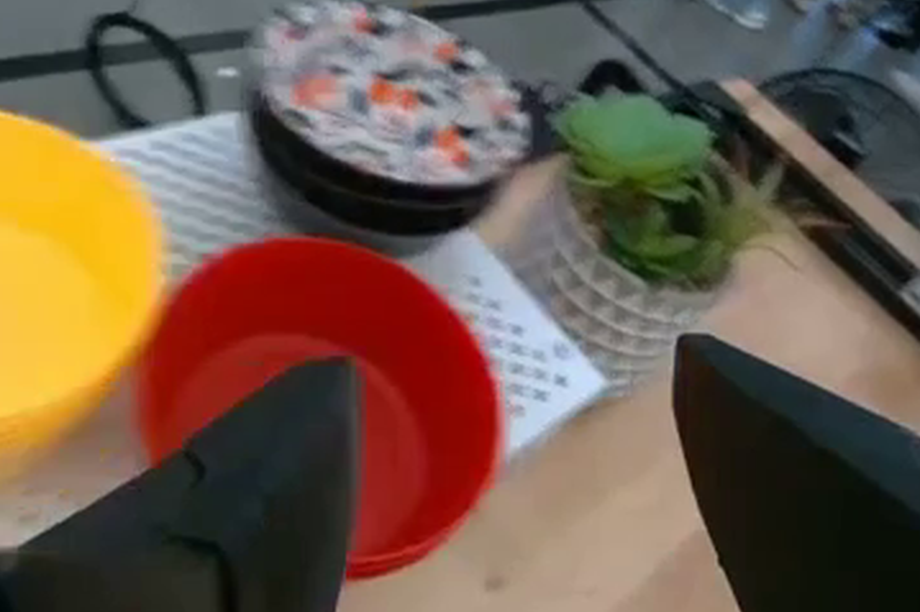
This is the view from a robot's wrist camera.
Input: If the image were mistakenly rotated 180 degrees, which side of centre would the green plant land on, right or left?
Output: left
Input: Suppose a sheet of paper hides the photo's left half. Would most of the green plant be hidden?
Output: no
